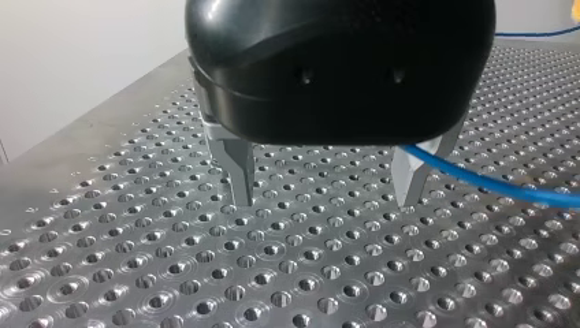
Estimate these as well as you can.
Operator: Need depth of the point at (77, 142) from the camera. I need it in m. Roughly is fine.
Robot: 0.3 meters
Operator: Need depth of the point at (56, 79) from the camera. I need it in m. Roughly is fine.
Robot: 1.3 meters
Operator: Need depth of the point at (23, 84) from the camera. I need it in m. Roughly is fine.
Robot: 1.3 meters
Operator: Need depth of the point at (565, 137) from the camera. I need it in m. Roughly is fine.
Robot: 0.3 meters
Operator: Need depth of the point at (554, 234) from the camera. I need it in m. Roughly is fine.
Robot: 0.2 meters
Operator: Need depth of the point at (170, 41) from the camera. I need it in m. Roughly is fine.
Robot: 1.2 meters
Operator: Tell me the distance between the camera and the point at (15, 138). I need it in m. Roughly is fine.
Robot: 1.5 meters
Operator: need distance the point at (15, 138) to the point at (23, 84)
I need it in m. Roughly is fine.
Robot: 0.2 meters
